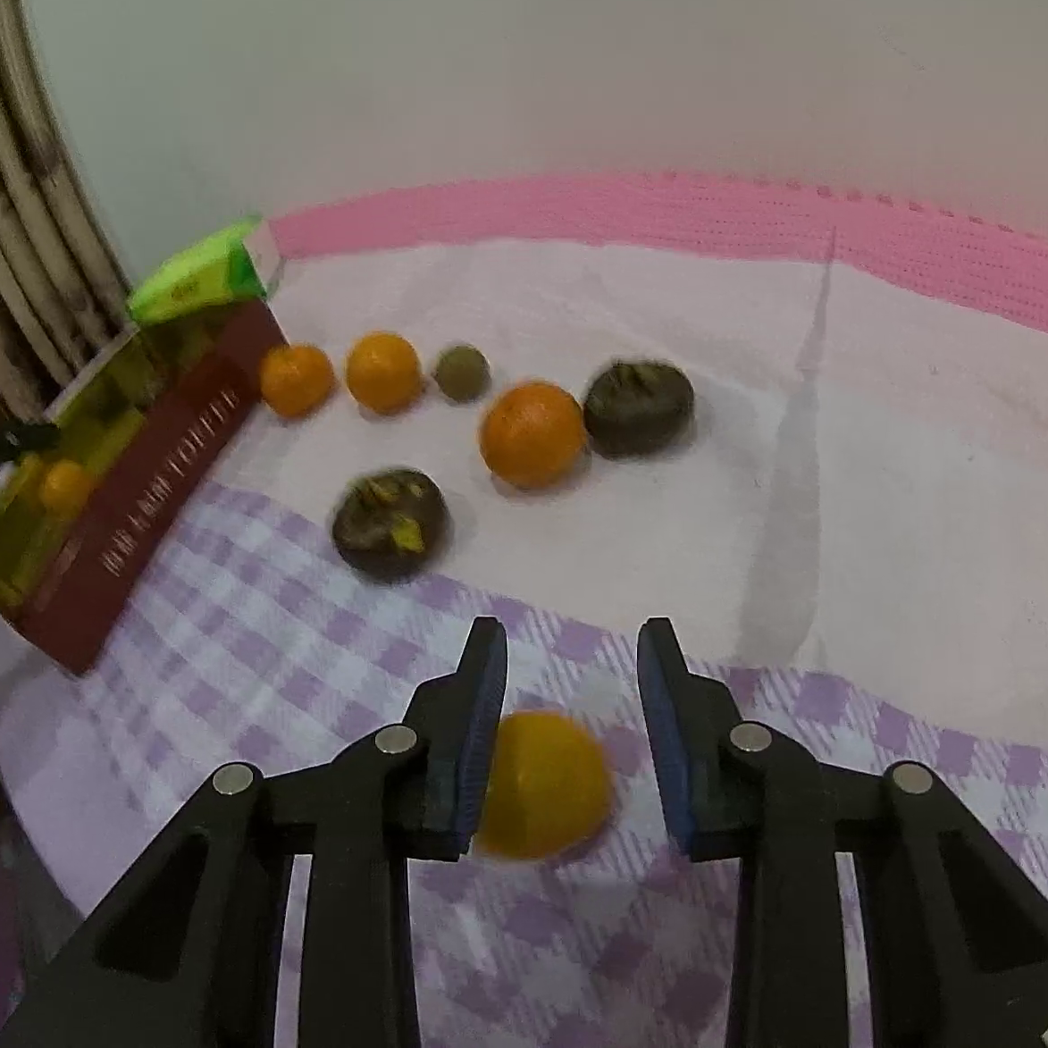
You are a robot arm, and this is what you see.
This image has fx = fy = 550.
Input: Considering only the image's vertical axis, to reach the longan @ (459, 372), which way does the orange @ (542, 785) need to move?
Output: up
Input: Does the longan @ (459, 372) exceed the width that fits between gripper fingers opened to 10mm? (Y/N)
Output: Y
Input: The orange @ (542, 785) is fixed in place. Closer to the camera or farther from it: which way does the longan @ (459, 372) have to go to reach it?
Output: closer
